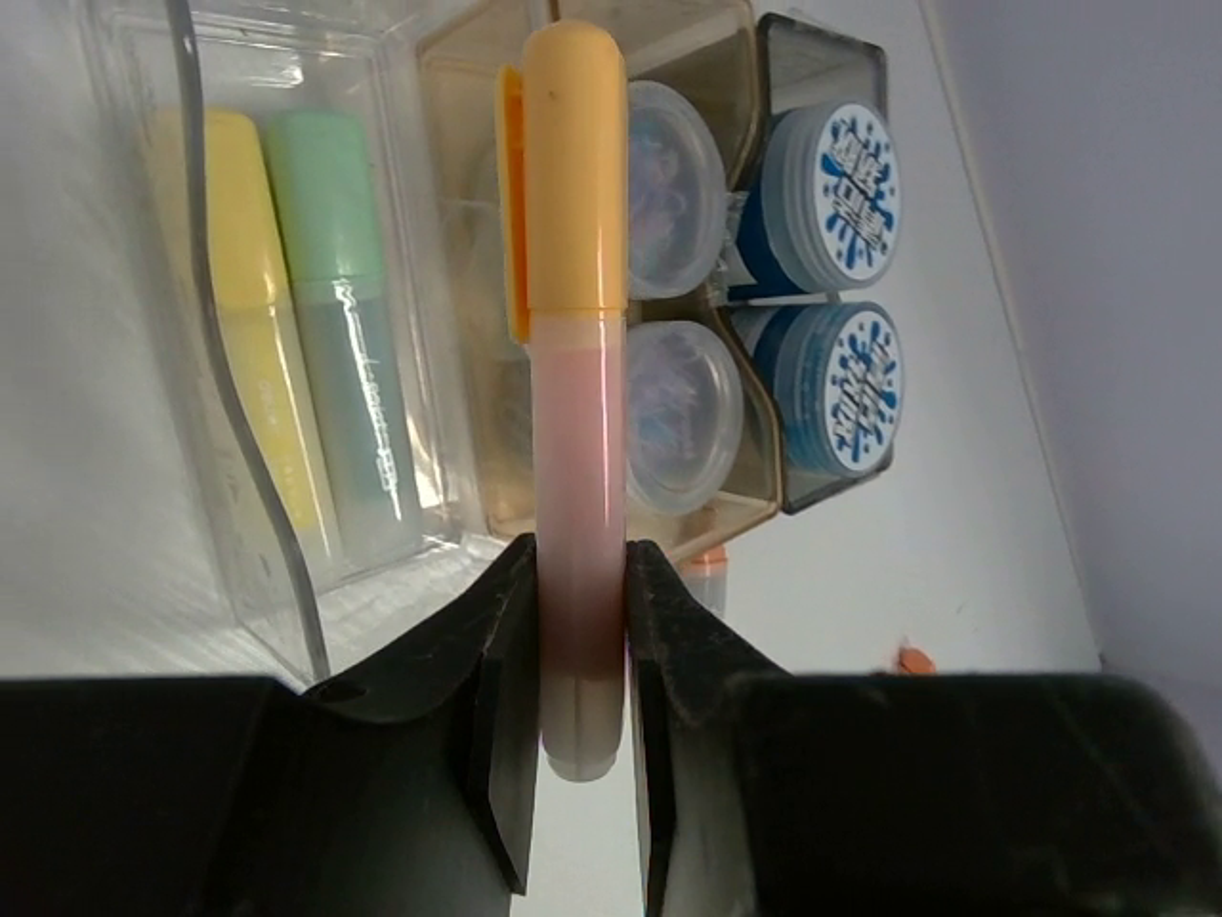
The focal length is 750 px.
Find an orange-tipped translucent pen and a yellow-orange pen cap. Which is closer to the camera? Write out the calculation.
Orange-tipped translucent pen: pixel (562, 123), depth: about 10.2 cm
Yellow-orange pen cap: pixel (243, 237), depth: about 16.6 cm
Depths: 10.2 < 16.6
Closer to the camera: orange-tipped translucent pen
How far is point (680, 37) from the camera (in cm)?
20.9
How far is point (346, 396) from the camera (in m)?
0.190
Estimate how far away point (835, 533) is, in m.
0.408
